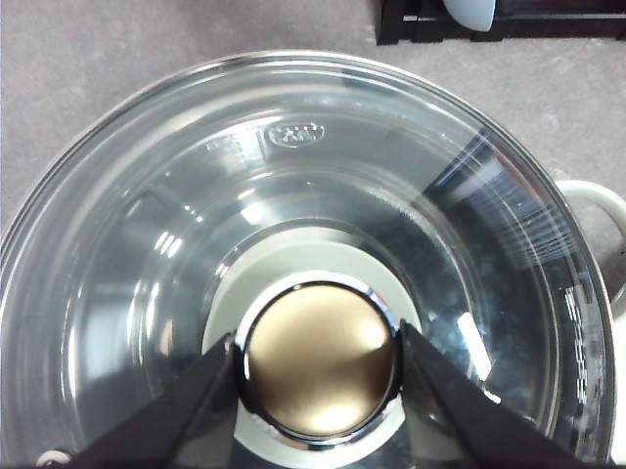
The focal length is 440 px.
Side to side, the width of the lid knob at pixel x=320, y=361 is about 1.6in.
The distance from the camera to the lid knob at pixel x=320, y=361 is 4.4in.
